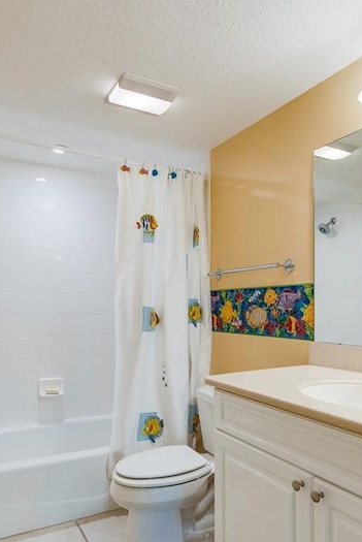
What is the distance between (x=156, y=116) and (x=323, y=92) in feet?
2.69

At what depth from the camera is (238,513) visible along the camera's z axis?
1367mm

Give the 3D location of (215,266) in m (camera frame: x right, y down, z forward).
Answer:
(0.22, -0.01, 2.58)

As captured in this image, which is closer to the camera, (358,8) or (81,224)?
(358,8)

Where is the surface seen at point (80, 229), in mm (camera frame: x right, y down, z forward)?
(-720, -281, 3034)

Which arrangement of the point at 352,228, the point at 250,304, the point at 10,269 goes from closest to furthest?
the point at 352,228, the point at 250,304, the point at 10,269

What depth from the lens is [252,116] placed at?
2.21 meters

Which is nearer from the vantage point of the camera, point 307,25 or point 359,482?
point 359,482

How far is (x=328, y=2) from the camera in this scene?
4.62ft

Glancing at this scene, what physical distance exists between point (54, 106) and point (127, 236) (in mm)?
731

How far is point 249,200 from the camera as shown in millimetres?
2300

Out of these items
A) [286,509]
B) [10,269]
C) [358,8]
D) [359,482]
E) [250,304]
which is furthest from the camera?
[10,269]

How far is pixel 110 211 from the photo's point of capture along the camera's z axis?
10.3 feet

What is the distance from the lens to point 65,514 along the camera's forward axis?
2.07 m

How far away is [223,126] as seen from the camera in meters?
2.32

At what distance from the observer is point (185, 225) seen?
2487 mm

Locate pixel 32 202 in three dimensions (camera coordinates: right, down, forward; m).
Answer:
(-1.01, -0.45, 2.88)

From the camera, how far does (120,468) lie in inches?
70.6

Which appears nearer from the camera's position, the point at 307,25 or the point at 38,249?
the point at 307,25

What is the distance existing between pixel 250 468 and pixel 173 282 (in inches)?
50.0

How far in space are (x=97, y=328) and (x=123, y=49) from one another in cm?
190

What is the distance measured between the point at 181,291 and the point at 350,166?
112cm

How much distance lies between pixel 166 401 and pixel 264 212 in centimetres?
119
